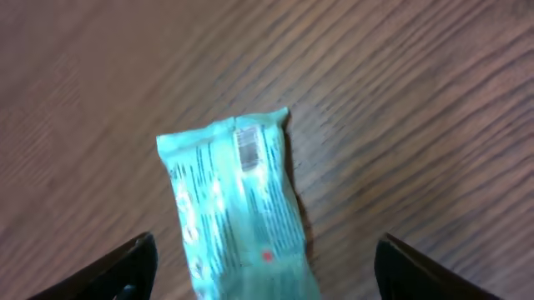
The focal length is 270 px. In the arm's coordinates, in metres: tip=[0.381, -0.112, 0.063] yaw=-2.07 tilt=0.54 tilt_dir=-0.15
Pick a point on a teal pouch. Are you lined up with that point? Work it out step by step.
Teal pouch: at (238, 212)
Going straight down, the gripper lands at: (285, 219)
Gap right in the picture ≈ -0.025 m
Gap up in the picture ≈ 0.004 m
Picture right, in the arm's axes = (cos(yaw), sin(yaw)) = (cos(-2.07), sin(-2.07)) = (-0.479, -0.878)
Picture up, in the arm's axes = (-sin(yaw), cos(yaw)) = (0.878, -0.479)
Move = gap right × picture right + gap up × picture up = -0.025 × (-0.479, -0.878) + 0.004 × (0.878, -0.479) = (0.015, 0.020) m
New position = tip + move = (0.381, -0.112) + (0.015, 0.020) = (0.396, -0.092) m
Distance to move = √(0.015² + 0.020²) = 0.025 m
Lined up (within 0.02 m)? 0.025 ≥ 0.02, so no
